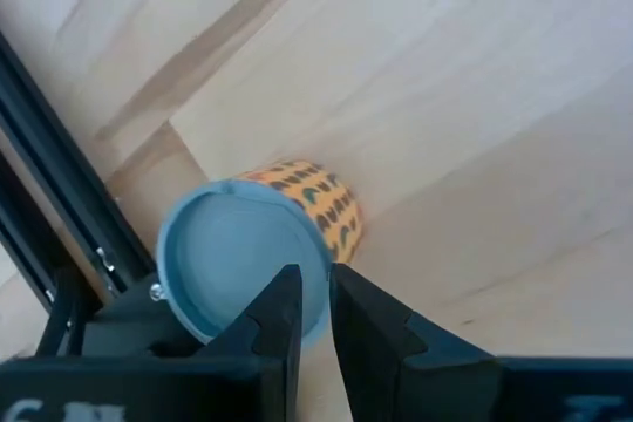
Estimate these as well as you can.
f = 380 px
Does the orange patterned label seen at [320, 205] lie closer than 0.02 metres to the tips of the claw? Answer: No.
